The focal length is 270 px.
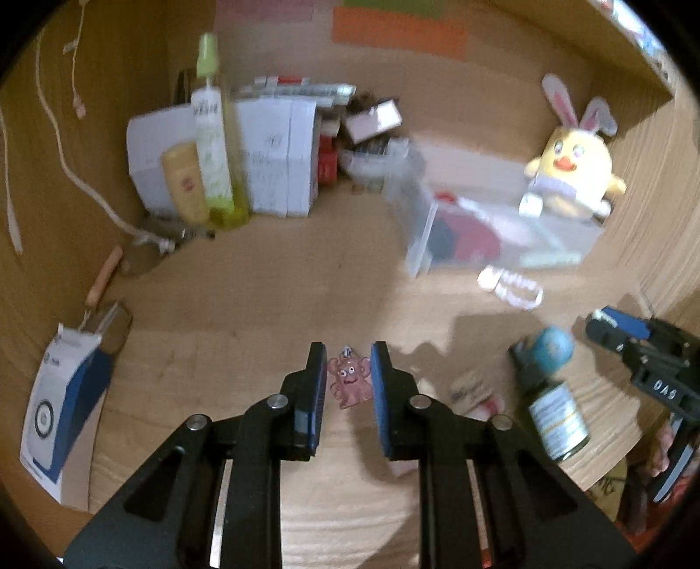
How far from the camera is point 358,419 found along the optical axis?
153 mm

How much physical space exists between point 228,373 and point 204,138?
213 millimetres

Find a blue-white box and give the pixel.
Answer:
(61, 407)

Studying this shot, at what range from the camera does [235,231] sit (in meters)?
0.279

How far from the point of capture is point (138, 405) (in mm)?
137

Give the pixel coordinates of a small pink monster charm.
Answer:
[348,382]

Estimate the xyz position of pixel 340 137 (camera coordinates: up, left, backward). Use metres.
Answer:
(0.199, 0.012, -0.327)

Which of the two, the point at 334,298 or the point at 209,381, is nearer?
the point at 209,381

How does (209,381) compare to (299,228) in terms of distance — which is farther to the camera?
(299,228)

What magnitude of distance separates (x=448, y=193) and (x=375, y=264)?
0.583ft

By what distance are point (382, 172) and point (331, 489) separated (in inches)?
13.58

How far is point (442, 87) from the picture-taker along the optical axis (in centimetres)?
32.8

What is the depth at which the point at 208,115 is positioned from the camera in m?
0.188

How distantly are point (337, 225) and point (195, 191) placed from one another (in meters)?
0.164

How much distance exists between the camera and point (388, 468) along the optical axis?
130 mm

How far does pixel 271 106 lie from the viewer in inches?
8.41

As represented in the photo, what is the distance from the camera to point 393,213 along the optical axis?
309 millimetres

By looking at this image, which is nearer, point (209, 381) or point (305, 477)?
point (305, 477)

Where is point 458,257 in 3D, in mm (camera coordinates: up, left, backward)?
(25, -102, -236)

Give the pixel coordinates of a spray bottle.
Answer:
[215, 145]
